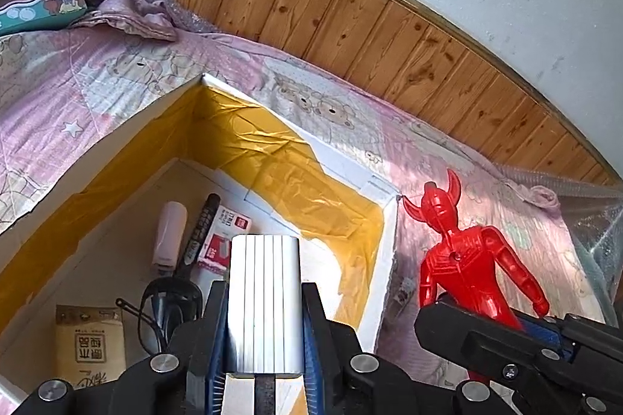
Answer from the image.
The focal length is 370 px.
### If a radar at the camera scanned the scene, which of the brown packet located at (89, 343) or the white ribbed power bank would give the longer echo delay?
the brown packet

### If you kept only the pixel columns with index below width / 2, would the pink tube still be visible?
yes

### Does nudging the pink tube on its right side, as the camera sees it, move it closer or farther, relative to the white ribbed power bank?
farther

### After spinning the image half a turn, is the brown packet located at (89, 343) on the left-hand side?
no

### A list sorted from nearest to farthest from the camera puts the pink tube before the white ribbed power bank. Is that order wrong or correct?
wrong

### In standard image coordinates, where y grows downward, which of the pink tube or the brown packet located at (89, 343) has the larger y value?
the brown packet

